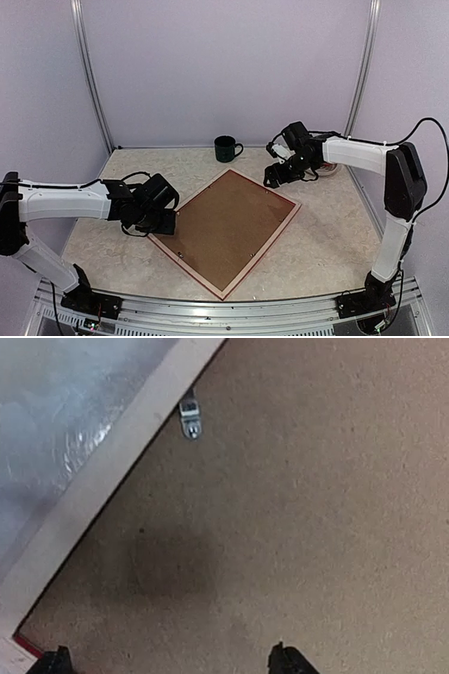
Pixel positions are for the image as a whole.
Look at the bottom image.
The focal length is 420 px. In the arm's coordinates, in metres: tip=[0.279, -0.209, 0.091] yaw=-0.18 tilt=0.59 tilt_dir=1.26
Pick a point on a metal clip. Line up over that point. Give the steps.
Metal clip: at (190, 416)
Spot straight below the gripper: (153, 606)
Gap right in the image ≈ 0.018 m
Gap up in the image ≈ 0.080 m
Image right, in the arm's axes = (cos(yaw), sin(yaw)) = (cos(-0.18), sin(-0.18)) = (0.984, -0.179)
Image up, in the arm's axes = (-sin(yaw), cos(yaw)) = (0.179, 0.984)
Move = gap right * image right + gap up * image up = 0.018 * (0.984, -0.179) + 0.080 * (0.179, 0.984) = (0.032, 0.075) m
Target = tip + move = (0.279, -0.209) + (0.032, 0.075) = (0.311, -0.134) m
Distance to move = sqrt(0.032^2 + 0.075^2) = 0.082 m
Lined up already (within 0.02 m)? 0.082 >= 0.02, so no
